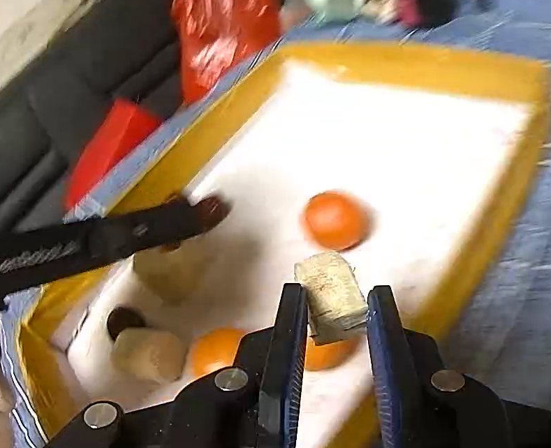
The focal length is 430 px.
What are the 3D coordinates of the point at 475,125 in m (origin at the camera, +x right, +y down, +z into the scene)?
(0.125, -0.061, 0.245)

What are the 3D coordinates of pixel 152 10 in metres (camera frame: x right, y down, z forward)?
(-0.383, -0.620, 1.126)

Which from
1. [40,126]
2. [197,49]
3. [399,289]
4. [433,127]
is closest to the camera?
[399,289]

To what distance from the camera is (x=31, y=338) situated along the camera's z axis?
10.23 inches

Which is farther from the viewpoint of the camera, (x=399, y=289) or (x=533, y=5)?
(x=533, y=5)

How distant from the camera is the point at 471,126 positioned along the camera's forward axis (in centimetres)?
24.5

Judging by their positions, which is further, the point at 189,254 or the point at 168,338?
the point at 189,254

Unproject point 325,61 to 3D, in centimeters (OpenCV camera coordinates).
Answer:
(3.8, -13.1, 32.8)

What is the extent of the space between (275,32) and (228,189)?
683 millimetres

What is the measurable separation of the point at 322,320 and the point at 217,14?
898 mm

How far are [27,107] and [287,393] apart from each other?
1.180 m

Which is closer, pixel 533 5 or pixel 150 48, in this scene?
pixel 533 5

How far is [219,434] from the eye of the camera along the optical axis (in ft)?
0.222

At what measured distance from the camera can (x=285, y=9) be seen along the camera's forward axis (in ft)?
3.297

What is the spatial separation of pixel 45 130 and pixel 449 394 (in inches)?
46.28

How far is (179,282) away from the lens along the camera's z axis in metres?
0.261

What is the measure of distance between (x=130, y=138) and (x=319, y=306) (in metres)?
0.793

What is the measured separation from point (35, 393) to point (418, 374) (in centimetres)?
23.2

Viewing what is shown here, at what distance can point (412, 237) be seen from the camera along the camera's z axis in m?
0.217

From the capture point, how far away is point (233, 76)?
1.444 feet

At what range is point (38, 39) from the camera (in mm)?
1113

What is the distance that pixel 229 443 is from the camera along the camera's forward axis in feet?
0.230

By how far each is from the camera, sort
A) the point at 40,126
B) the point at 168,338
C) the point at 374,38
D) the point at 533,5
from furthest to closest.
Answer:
the point at 40,126, the point at 374,38, the point at 533,5, the point at 168,338
